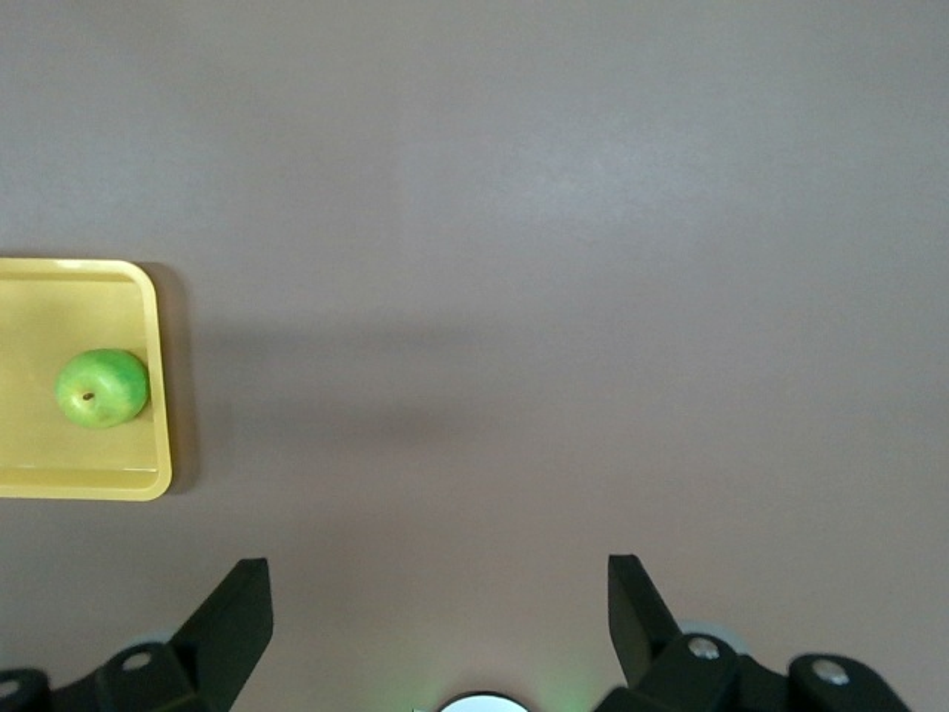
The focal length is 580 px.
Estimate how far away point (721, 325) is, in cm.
60.0
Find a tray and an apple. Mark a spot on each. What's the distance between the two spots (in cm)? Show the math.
Tray: pixel (64, 307), depth ≈ 61.4 cm
Apple: pixel (104, 384), depth ≈ 56.6 cm
Difference across the image ≈ 11.1 cm
Depth difference = 61.4 − 56.6 = 4.8 cm
Distance = √(difference across the image² + depth difference²) = √(11.1² + 4.8²) = 12.1 cm
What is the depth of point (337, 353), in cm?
62.3
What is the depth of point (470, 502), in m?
0.65
